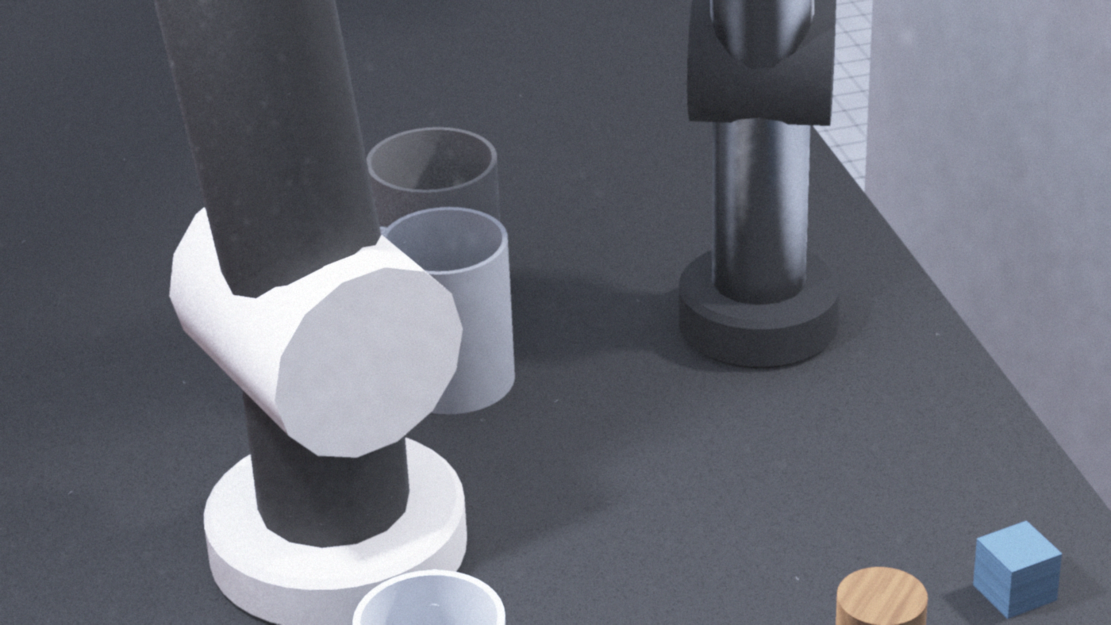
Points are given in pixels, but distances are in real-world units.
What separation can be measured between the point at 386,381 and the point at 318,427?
42 mm

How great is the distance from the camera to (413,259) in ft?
4.795

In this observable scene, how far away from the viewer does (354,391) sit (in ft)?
3.989

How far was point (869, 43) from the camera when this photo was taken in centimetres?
372.1

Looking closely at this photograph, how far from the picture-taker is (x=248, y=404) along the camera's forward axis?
49.79 inches

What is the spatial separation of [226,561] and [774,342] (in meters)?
0.368

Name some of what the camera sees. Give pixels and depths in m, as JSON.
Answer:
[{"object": "block", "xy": [1016, 569], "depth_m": 1.259}]

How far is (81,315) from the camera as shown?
5.080ft

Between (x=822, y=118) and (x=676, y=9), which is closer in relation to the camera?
(x=822, y=118)

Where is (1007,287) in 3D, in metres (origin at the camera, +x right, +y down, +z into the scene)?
(0.406, -0.022, 2.191)

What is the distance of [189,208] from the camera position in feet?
5.430

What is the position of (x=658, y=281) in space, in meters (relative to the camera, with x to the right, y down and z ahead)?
(0.066, -0.020, 1.560)

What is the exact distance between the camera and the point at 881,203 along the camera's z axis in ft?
8.102

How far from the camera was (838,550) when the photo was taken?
1.327 m

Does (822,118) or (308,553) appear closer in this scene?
(308,553)

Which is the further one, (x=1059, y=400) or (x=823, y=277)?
(x=1059, y=400)

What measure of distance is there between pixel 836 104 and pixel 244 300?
2.437 m

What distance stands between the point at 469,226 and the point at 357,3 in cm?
50.6
